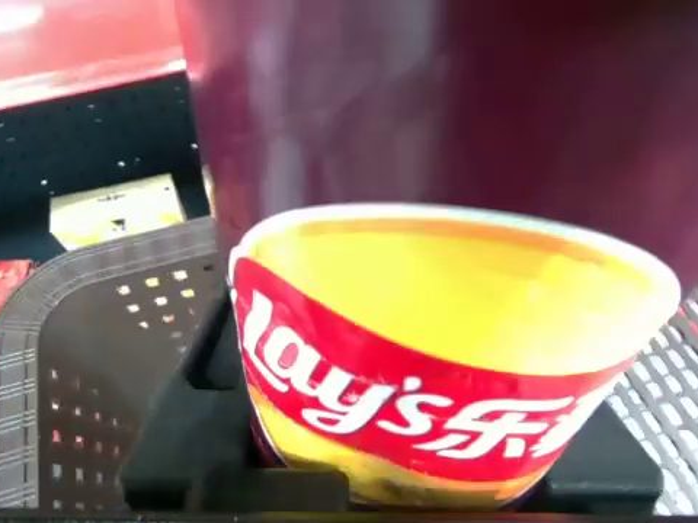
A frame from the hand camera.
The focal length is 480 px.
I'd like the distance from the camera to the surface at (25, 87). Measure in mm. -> 169
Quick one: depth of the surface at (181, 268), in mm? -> 191
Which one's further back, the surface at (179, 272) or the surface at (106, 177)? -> surface at (106, 177)
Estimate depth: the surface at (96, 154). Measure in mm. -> 523
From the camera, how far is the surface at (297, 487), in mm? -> 64
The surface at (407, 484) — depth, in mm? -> 65
